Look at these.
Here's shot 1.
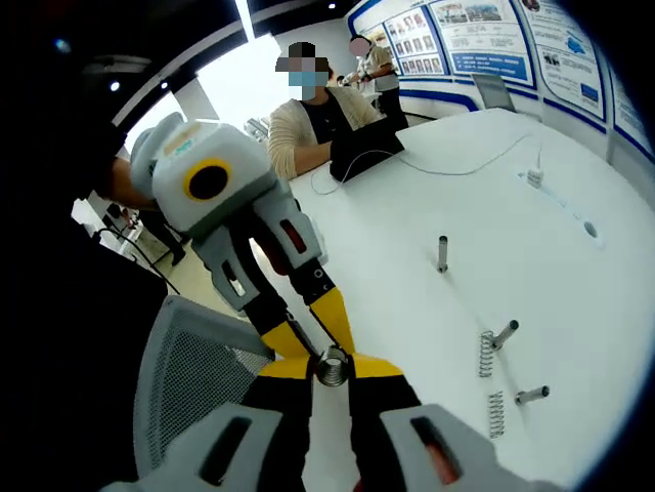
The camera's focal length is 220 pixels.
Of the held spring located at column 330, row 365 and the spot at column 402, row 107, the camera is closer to the held spring located at column 330, row 365.
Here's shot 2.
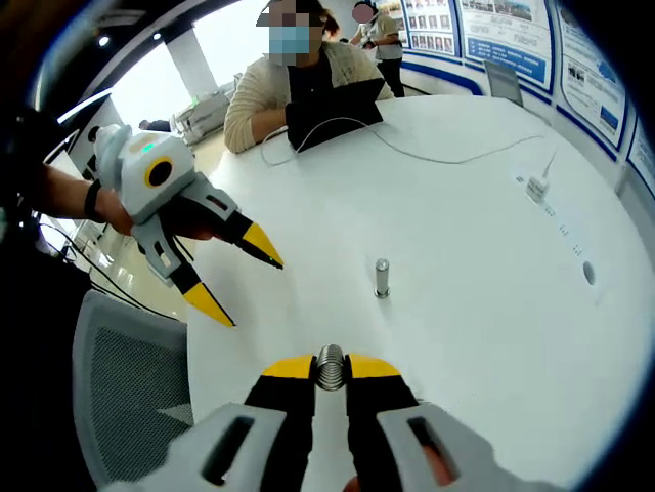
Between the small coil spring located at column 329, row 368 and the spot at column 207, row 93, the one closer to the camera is the small coil spring located at column 329, row 368.
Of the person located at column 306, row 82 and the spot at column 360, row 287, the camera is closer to the spot at column 360, row 287.
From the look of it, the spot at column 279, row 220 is 313 millimetres from the camera.
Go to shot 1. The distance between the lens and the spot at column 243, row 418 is 47 millimetres.
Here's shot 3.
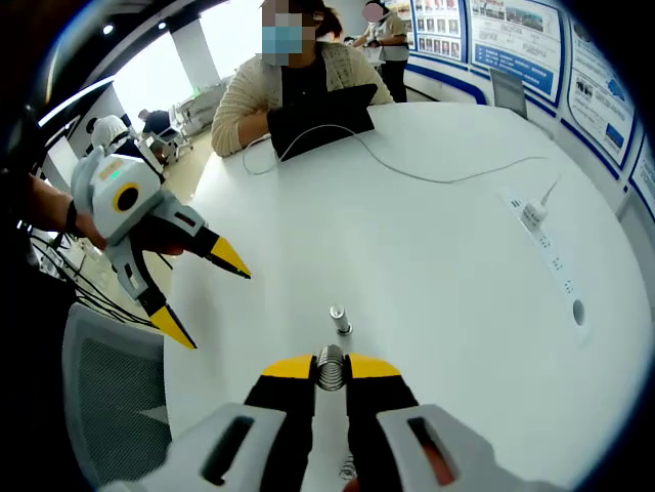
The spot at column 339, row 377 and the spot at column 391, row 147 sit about 405 millimetres from each other.
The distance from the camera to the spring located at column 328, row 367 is 99 millimetres.
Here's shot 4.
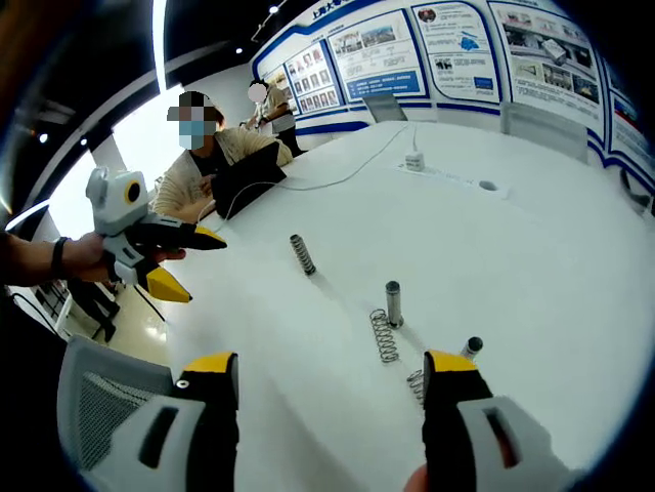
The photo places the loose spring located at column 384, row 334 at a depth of 188 millimetres.
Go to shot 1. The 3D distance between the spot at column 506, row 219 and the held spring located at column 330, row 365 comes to 361 millimetres.
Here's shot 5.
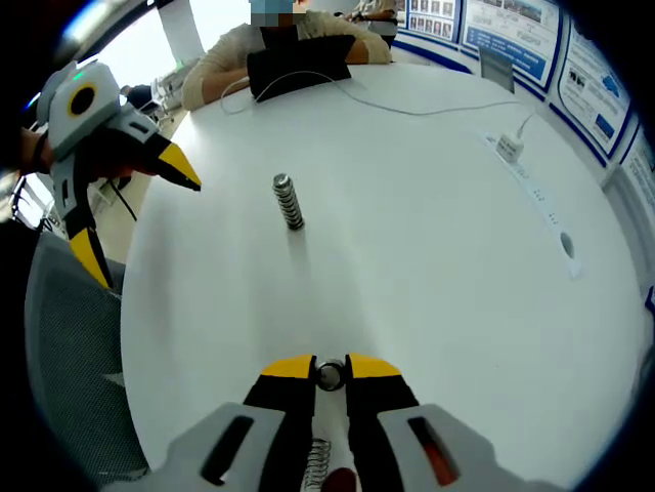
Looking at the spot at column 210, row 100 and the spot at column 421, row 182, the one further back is the spot at column 210, row 100.
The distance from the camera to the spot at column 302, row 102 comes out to 324 millimetres.
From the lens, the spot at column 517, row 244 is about 168 millimetres away.
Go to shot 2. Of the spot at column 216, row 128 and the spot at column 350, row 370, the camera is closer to the spot at column 350, row 370.
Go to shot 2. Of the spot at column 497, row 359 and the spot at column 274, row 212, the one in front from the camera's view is the spot at column 497, row 359.
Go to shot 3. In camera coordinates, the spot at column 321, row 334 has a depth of 210 millimetres.
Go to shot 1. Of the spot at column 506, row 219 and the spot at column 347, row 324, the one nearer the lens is the spot at column 347, row 324.
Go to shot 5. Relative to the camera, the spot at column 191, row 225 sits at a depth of 207 millimetres.
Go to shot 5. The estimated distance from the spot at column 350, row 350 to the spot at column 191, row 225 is 211 millimetres.
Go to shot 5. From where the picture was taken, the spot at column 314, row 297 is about 162 millimetres away.
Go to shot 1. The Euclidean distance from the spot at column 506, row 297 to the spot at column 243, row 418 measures 292 millimetres.
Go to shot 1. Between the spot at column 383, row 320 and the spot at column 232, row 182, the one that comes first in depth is the spot at column 232, row 182.
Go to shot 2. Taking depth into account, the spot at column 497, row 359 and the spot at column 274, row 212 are 352 millimetres apart.
